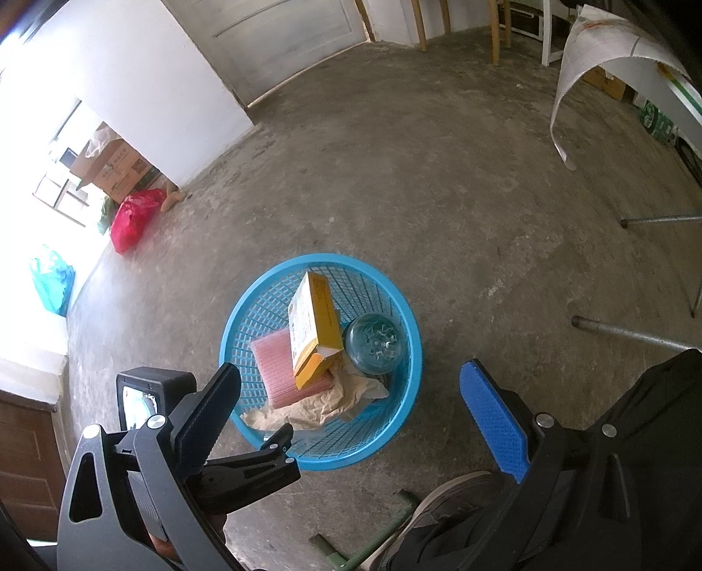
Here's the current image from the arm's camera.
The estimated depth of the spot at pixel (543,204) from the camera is 462 mm.
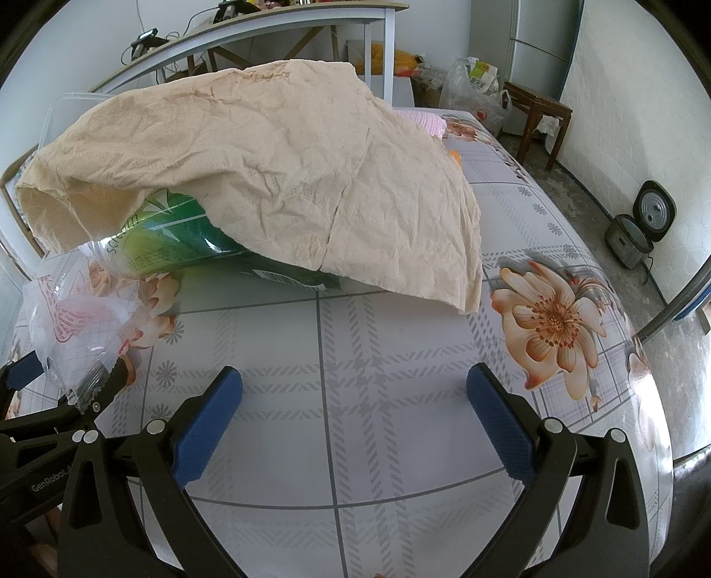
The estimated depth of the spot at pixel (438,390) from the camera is 116 mm.
